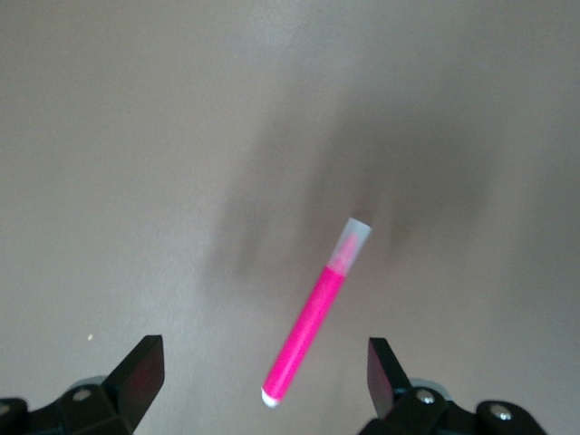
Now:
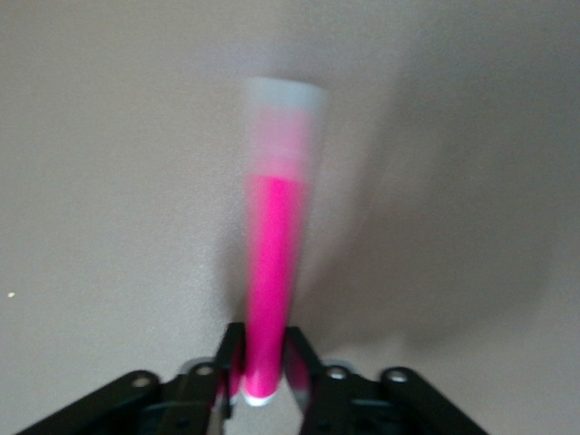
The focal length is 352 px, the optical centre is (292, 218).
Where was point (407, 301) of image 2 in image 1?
[372, 333]
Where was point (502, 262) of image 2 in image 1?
[424, 308]
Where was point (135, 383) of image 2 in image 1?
on the gripper
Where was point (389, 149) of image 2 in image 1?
[362, 243]
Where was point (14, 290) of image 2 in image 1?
[92, 332]
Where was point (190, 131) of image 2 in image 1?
[240, 226]
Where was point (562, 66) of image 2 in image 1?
[451, 203]
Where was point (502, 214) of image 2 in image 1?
[424, 280]
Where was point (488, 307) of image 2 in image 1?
[417, 335]
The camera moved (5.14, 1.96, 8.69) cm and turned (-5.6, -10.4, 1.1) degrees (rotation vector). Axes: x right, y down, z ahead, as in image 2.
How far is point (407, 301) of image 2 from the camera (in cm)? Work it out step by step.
Match in image 1: (372, 333)
Lens distortion: small
Corrected for the turn = (372, 333) rotated by (5.6, 10.4, -1.1) degrees = (442, 299)
Shift in x = 442 - 407 = 35 px
Pixels from centre = 442 - 292 = 150 px
Depth = (focal length × move right - pixels from centre × move ahead) / shift = (352 × 5.14 - 150 × 8.69) / 35 = (1809.28 - 1303.5) / 35 = 505.78 / 35 = 14.5 cm
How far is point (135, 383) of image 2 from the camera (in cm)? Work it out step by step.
Match in image 1: it moves with the camera, so can't triangulate
Depth ≈ 10.6 cm
